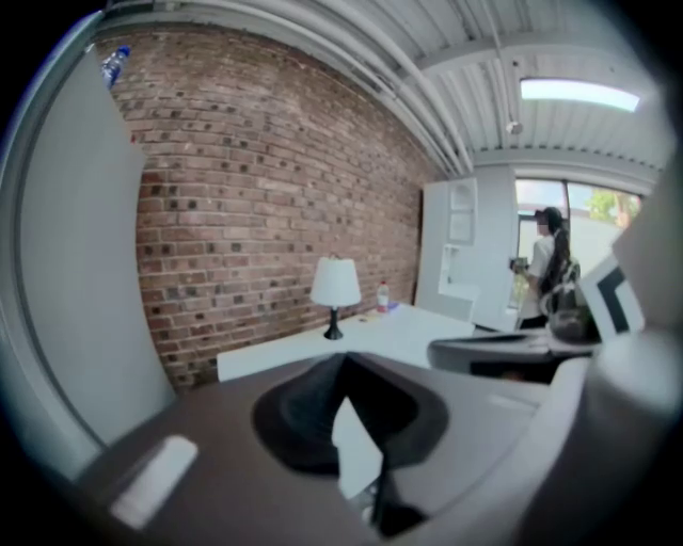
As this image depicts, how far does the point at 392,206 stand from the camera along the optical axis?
1.283 metres

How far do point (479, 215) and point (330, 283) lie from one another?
9.017 feet

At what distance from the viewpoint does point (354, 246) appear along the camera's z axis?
1.066 m

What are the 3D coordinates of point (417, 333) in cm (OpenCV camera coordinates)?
(38.2, 31.3, 75.3)

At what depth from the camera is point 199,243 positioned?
50.7 cm

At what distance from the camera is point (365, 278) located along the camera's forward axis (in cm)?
118.2

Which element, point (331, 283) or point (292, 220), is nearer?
point (331, 283)

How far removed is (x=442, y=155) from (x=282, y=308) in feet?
8.909

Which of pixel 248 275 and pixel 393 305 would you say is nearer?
pixel 248 275

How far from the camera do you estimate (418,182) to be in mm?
1559

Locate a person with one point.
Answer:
(550, 267)

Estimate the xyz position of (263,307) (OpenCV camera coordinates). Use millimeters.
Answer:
(-388, 171, 723)

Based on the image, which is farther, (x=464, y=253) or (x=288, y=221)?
(x=464, y=253)

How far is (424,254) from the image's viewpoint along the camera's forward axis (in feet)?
5.256

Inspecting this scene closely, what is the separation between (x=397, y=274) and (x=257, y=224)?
1247 millimetres

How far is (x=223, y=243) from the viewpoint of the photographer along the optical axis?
1.877ft

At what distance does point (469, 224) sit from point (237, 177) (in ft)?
5.877

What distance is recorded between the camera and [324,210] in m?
0.871
